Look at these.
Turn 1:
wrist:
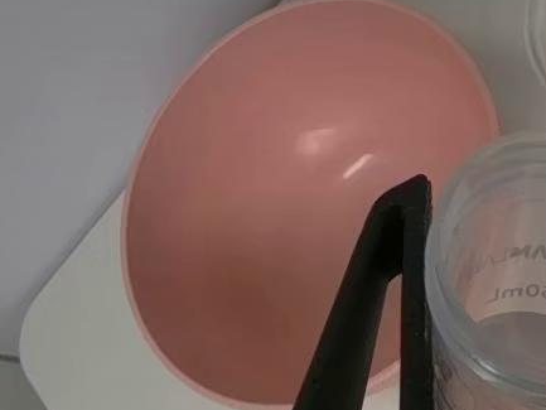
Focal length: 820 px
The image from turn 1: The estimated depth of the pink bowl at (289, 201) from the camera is 0.35 m.
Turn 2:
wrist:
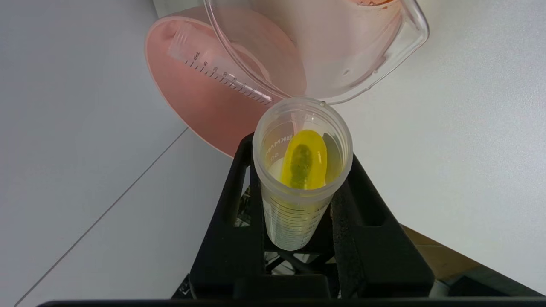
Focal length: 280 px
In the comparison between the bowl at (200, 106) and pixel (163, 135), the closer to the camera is the bowl at (200, 106).
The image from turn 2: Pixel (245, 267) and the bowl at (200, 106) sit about 0.25 m from each other.
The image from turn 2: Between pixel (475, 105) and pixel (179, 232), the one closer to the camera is pixel (475, 105).
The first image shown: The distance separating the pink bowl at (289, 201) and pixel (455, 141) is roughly 0.08 m.
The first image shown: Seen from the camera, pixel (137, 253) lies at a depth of 0.32 m.
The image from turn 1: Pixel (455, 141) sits 0.31 m from the camera.
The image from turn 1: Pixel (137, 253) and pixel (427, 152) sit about 0.12 m from each other.
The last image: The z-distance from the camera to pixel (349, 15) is 0.20 m.
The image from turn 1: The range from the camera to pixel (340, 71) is 0.32 m.
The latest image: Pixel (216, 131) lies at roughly 0.30 m from the camera.
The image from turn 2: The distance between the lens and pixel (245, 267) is 0.07 m.
